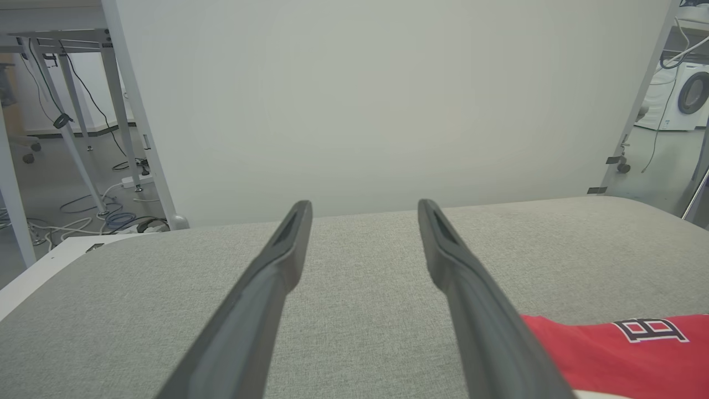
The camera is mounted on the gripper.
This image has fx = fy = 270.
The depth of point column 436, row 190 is 0.728 m.
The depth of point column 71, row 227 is 1.120 m.
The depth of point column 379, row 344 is 0.249 m.
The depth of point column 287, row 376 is 0.225 m.
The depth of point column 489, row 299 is 0.066 m.
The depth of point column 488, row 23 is 0.556 m.
